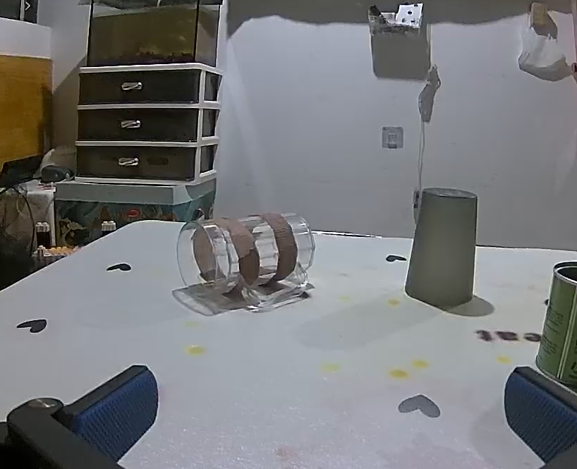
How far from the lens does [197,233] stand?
1.806 feet

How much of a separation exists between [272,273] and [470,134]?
98.7 cm

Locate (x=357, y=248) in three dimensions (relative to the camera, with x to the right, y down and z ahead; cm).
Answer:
(10.0, 2.0, 75.9)

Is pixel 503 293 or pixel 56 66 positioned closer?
pixel 503 293

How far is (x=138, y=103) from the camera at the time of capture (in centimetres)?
124.0

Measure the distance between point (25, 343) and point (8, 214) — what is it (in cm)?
92.0

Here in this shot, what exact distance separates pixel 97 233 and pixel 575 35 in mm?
1354

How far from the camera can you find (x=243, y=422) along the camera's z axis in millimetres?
328

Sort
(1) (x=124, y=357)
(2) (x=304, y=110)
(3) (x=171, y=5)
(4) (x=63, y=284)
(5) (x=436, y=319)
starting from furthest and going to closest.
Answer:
(2) (x=304, y=110)
(3) (x=171, y=5)
(4) (x=63, y=284)
(5) (x=436, y=319)
(1) (x=124, y=357)

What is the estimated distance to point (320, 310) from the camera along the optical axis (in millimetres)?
523

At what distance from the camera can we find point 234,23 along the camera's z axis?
54.55 inches

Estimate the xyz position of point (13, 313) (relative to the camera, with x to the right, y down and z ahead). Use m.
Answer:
(-0.275, 0.076, 0.470)

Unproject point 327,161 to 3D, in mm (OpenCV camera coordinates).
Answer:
(106, -198, 1430)

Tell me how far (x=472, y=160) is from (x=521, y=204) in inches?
7.36

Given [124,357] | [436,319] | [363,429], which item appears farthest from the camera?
[436,319]

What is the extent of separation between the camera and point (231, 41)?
139.9 cm

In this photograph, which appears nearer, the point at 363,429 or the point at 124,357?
the point at 363,429

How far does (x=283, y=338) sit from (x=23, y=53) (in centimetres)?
134.3

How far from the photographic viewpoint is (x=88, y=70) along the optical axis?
1243mm

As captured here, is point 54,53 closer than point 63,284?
No

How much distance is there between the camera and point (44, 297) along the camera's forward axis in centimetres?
52.1

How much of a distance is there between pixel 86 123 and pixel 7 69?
12.92 inches

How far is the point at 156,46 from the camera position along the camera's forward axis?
4.112ft
